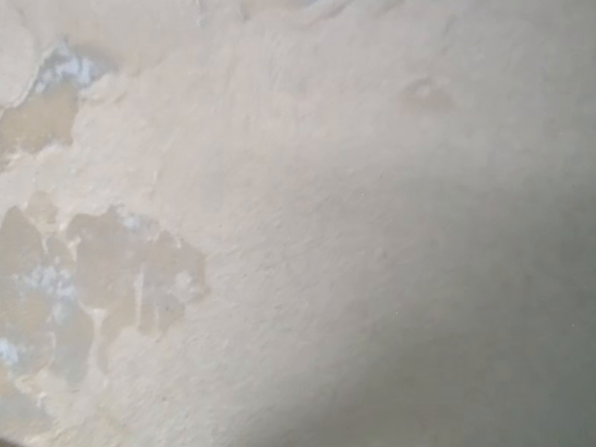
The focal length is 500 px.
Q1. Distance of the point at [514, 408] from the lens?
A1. 0.094 meters

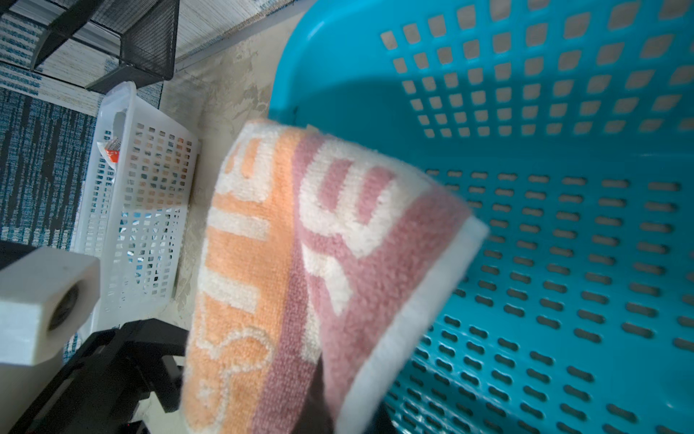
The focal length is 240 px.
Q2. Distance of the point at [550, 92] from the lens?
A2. 0.107 meters

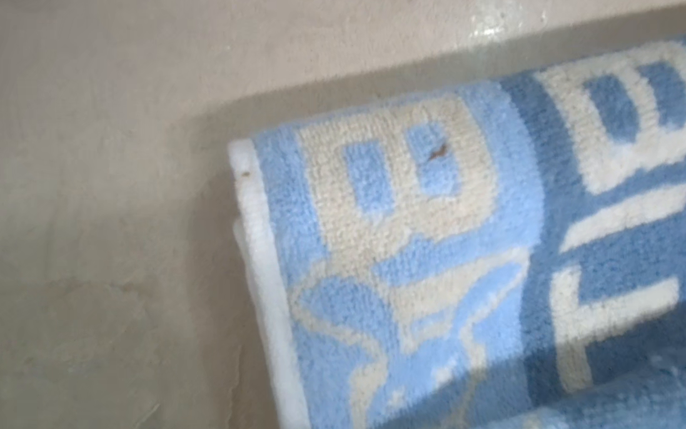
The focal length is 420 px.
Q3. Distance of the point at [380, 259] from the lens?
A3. 0.096 meters

